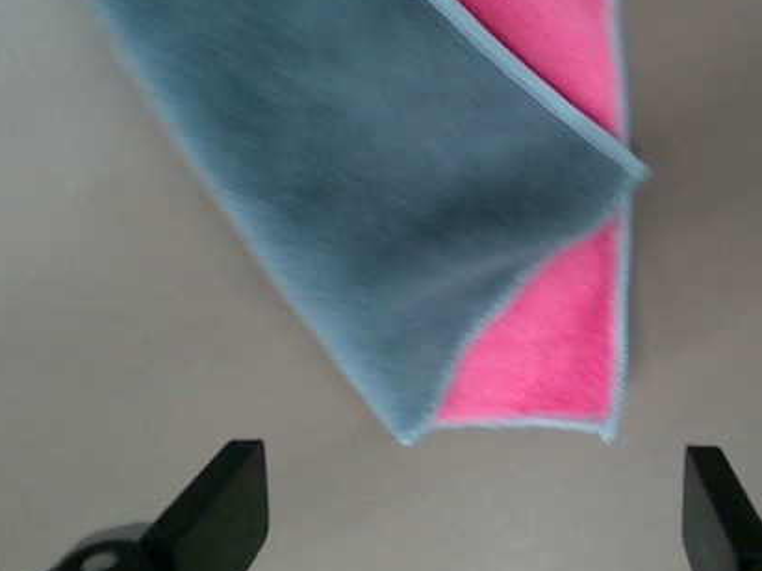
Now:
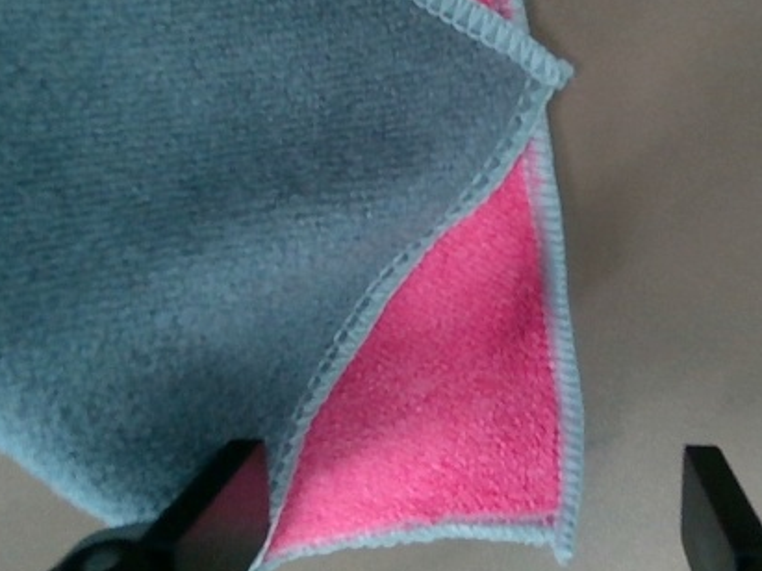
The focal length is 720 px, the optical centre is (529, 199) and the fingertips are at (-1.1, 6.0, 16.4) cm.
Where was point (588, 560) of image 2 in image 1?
[623, 441]
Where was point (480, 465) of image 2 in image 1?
[558, 384]
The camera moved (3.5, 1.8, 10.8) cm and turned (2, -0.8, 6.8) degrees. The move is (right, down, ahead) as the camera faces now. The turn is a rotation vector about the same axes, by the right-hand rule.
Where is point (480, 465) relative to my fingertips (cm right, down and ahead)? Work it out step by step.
Match in image 1: (558, 384)
Lens distortion: small
Corrected for the turn = (558, 384) rotated by (-2, 0.8, -6.8) degrees = (592, 406)
Disparity in x = 592 - 480 = 112 px
Pixels from centre = 592 - 529 = 63 px
Depth = (focal length × move right - pixels from centre × move ahead) / disparity = (720 × 3.5 - 63 × 10.8) / 112 = (2520 - 680.4) / 112 = 1839.6 / 112 = 16.4 cm
Right of the camera = (x - centre x) × depth / focal length = (480 - 529) × 16.4 / 720 = -1.1 cm
Down from the camera = (y - centre y) × depth / focal length = (465 - 199) × 16.4 / 720 = 6.1 cm
Offset = (right, down, depth) - fingertips = (-1.1, 6.1, 16.4) - (-1.1, 6.0, 16.4) = (0.0, 0.1, 0.0) cm
Would the fingertips close on that exact spot? yes
